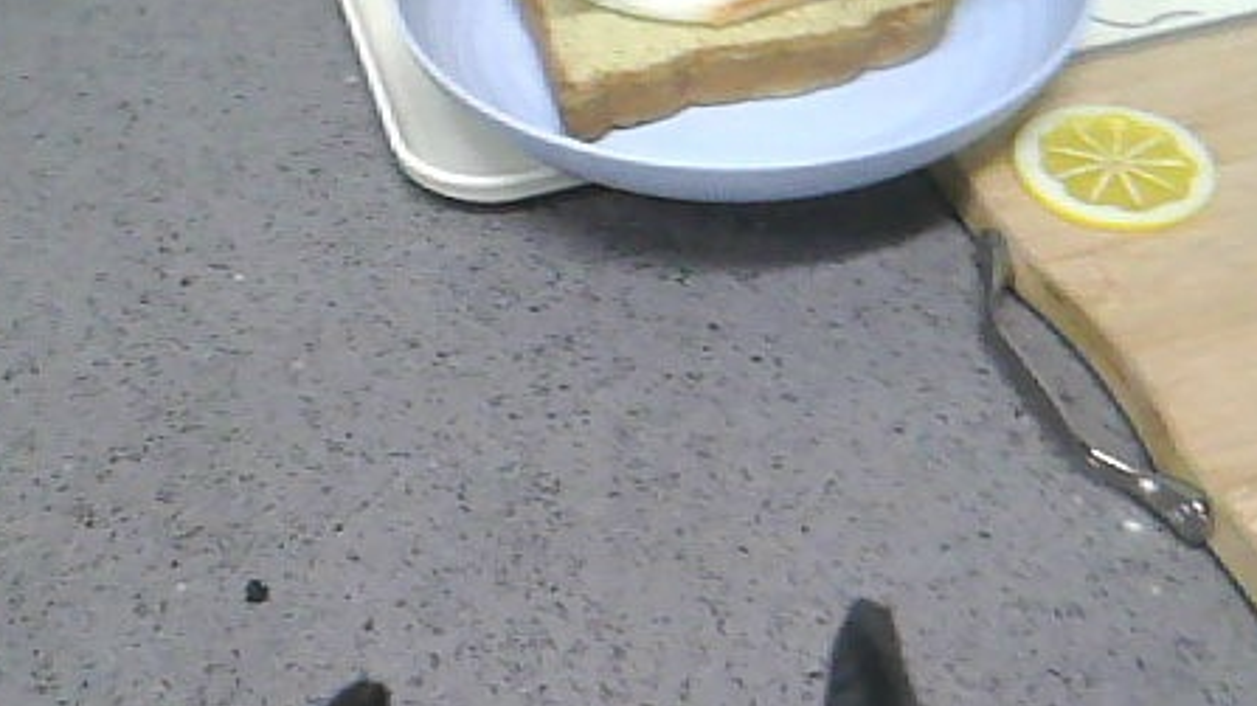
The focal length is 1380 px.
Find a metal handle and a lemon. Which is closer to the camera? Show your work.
Metal handle: pixel (1176, 502), depth ≈ 34.5 cm
Lemon: pixel (1126, 170), depth ≈ 41.7 cm
Compare the depths: 34.5 < 41.7
Answer: metal handle
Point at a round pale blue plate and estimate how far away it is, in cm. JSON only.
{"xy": [937, 99], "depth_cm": 43.5}
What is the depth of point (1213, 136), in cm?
43.5
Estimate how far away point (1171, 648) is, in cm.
32.4
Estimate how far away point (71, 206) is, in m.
0.441
